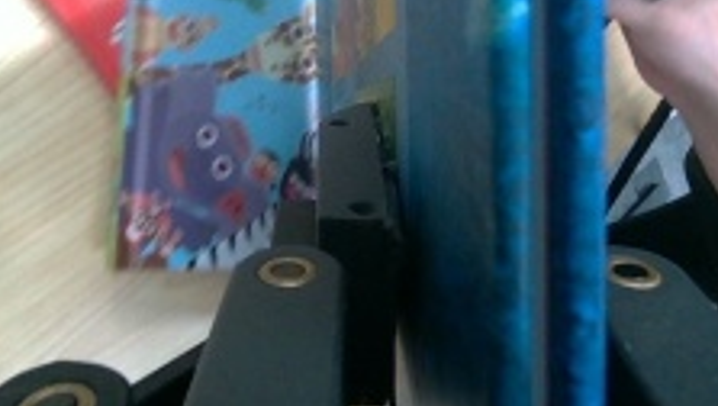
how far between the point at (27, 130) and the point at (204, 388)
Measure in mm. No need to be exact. approximately 258mm
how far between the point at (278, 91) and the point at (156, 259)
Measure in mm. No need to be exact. approximately 95mm
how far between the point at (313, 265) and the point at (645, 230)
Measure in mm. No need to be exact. approximately 485mm
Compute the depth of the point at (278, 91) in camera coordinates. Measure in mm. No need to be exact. approximately 327mm
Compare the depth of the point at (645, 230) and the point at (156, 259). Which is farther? the point at (645, 230)
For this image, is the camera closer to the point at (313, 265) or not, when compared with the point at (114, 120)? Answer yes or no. yes
